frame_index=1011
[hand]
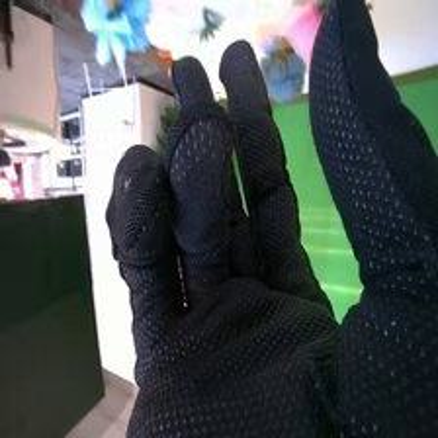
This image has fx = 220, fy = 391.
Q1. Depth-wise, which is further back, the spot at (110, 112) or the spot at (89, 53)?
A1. spot at (110, 112)

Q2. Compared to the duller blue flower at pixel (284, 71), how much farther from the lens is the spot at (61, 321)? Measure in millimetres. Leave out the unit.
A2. 359

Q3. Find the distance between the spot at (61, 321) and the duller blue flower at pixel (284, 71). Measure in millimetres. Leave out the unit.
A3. 645

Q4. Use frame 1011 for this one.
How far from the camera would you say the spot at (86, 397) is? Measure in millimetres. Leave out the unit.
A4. 628

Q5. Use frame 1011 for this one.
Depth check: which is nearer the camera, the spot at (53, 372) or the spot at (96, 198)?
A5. spot at (53, 372)

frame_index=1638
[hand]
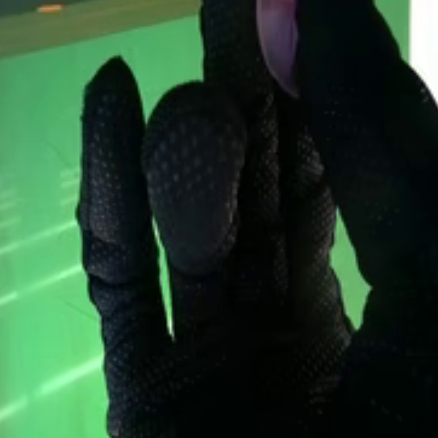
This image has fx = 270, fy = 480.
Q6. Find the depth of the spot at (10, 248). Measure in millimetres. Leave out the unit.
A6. 703

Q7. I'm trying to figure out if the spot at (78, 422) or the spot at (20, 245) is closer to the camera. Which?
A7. spot at (20, 245)

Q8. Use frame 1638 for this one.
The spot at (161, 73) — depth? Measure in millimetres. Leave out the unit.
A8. 761

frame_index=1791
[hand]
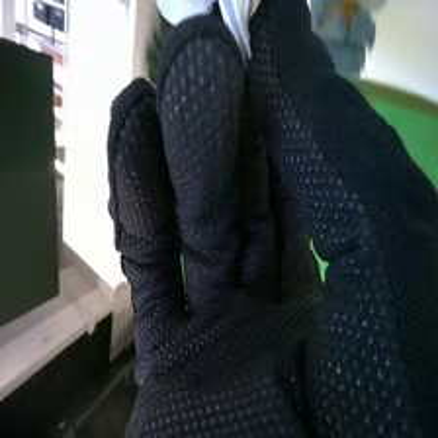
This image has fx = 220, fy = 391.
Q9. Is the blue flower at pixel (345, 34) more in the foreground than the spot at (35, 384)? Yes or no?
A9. Yes.

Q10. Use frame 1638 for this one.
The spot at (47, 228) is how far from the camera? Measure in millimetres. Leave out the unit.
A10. 728

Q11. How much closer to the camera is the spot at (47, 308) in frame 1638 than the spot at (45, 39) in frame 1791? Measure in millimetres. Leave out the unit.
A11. 2972

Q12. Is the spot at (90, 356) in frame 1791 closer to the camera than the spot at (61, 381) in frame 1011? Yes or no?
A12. No.

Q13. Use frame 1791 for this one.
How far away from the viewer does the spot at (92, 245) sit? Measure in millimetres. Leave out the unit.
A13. 3246

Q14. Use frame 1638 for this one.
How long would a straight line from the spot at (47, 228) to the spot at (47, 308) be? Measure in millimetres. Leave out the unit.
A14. 129

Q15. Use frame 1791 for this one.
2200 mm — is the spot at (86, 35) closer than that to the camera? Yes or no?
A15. No.

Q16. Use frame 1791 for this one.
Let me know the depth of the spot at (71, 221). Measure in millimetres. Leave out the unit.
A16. 3321

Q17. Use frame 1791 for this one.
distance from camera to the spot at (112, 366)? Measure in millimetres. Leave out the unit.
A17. 3299

